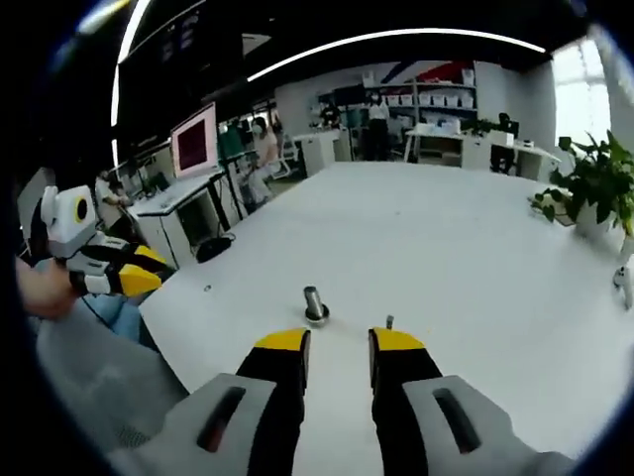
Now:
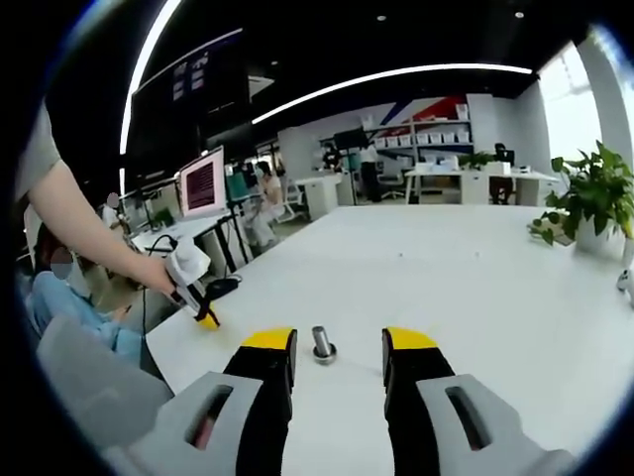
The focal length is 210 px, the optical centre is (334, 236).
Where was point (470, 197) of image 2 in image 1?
[470, 163]
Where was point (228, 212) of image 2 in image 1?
[220, 169]
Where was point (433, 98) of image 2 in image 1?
[438, 61]
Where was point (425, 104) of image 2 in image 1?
[429, 66]
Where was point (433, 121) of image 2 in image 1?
[437, 83]
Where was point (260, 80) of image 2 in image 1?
[255, 37]
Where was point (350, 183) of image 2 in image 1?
[348, 140]
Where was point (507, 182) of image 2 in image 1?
[509, 153]
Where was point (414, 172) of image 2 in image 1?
[414, 131]
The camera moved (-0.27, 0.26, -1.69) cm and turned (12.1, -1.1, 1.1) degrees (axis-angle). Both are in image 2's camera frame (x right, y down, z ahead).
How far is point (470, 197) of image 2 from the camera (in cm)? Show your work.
Same point in image 1: (470, 163)
Lens distortion: too large to triangulate
Depth ≈ 243.7 cm
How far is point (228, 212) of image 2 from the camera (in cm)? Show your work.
Same point in image 1: (220, 169)
Lens distortion: too large to triangulate
Depth ≈ 67.0 cm
